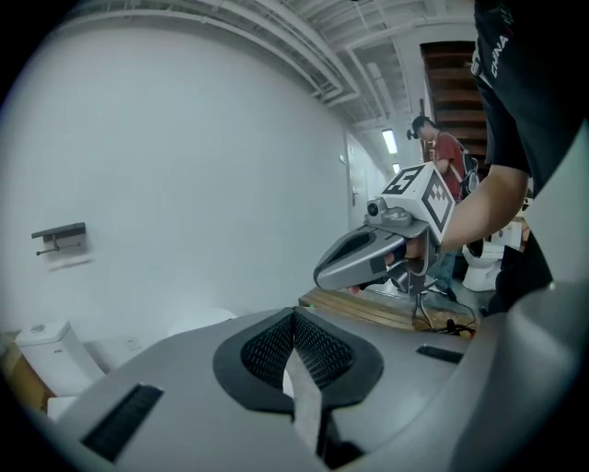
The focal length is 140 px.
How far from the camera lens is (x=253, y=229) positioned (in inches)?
36.37

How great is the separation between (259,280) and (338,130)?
2.294 m

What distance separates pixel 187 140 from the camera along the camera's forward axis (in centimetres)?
55.6

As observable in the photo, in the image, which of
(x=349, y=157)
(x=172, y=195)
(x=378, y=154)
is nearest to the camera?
(x=172, y=195)

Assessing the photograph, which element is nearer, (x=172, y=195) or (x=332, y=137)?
(x=172, y=195)

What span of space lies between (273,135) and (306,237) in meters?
0.948

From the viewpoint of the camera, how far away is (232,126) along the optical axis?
0.726 meters

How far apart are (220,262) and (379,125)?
3325 mm

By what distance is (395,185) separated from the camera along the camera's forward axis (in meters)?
0.153

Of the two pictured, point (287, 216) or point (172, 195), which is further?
point (287, 216)

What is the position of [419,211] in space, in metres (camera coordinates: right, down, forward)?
(0.129, -0.026, 0.114)

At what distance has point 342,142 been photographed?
1879 millimetres

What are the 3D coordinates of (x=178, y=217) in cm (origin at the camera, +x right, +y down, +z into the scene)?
(-59.4, -10.2, 58.9)

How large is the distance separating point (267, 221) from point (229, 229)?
0.288m

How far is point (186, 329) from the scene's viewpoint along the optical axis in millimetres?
495

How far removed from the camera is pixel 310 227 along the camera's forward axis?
138.4 centimetres

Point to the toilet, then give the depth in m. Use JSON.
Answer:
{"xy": [198, 322], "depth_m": 0.563}

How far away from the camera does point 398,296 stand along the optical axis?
3.491 feet
